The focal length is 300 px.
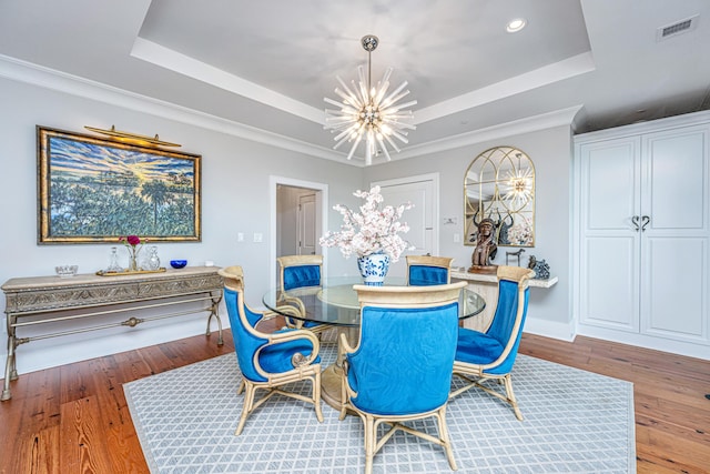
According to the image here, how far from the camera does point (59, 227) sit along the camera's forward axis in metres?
2.72

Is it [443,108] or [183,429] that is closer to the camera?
[183,429]

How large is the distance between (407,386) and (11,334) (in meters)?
3.00

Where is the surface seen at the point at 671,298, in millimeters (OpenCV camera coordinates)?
(3299, 636, 3150)

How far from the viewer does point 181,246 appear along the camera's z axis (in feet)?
11.4

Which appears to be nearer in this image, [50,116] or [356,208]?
[50,116]

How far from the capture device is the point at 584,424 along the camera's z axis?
192 centimetres

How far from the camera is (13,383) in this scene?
2.42 meters

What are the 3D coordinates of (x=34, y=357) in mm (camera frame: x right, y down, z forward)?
(-2792, 1055, 2639)

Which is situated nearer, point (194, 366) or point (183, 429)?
point (183, 429)

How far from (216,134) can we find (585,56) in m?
3.88

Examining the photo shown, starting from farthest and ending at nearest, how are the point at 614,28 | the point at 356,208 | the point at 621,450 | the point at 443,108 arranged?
the point at 356,208 > the point at 443,108 > the point at 614,28 > the point at 621,450

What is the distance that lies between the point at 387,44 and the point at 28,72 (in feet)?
10.0

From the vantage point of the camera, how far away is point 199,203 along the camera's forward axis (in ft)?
11.7

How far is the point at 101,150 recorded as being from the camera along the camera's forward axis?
115 inches

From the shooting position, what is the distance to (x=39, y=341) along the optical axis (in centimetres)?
267

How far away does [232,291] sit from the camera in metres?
1.82

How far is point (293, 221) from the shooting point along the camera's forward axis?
266 inches

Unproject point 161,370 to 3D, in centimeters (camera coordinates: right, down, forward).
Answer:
(-171, 118, 268)

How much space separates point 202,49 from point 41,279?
7.79 ft

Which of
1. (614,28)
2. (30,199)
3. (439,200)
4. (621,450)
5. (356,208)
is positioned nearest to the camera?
(621,450)

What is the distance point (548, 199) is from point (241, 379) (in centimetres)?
380

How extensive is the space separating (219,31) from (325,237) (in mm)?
1806
